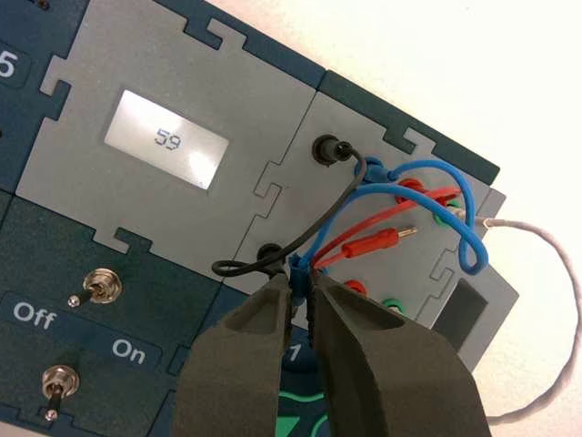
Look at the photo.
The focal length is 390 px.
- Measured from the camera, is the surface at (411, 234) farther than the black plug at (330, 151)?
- Yes
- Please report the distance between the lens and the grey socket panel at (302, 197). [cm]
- 18.4 cm
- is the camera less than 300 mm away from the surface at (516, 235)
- Yes
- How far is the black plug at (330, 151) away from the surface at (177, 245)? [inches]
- 3.2 in
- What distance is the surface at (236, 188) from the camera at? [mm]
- 179 mm
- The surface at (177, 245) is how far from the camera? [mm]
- 180 mm
